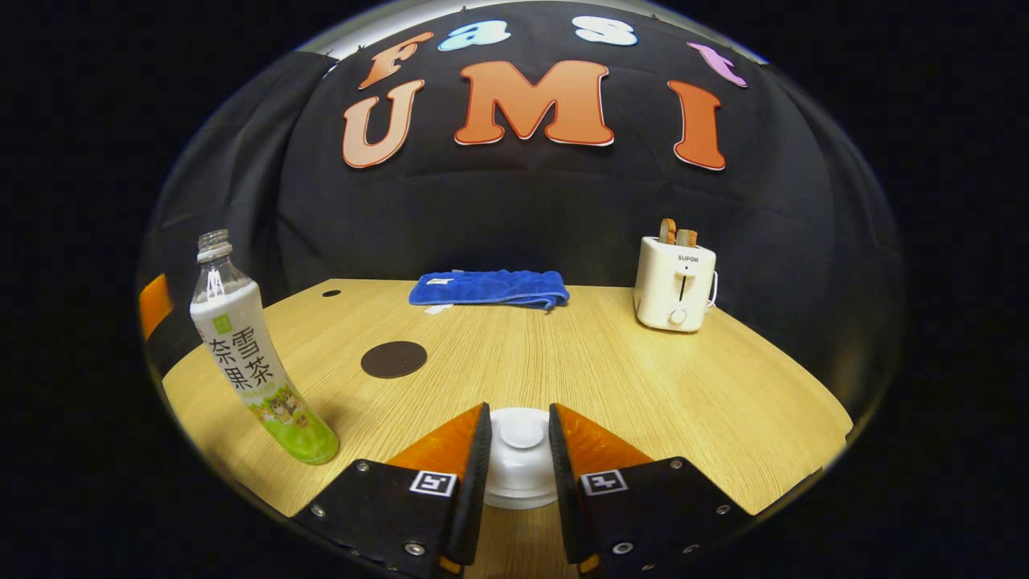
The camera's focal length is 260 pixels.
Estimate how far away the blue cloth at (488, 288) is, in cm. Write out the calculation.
Physical size ≈ 34.6 cm
Edges: (414, 288), (567, 290)
Size in the image = √((567 − 414)² + (290 − 288)²) = 153 px
Depth = focal length × physical size ÷ size in the image = 260 × 34.6 ÷ 153 = 58.8 cm
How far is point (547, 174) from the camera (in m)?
0.544
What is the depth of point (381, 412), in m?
0.209
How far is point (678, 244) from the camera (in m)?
0.465
